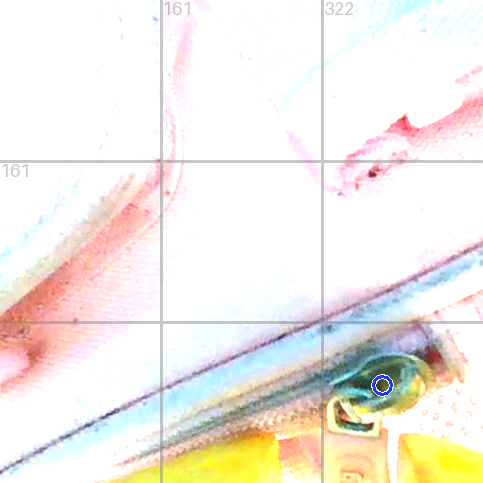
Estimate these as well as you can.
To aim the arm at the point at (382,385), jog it 7 millimeters to the right and 20 millimeters up.
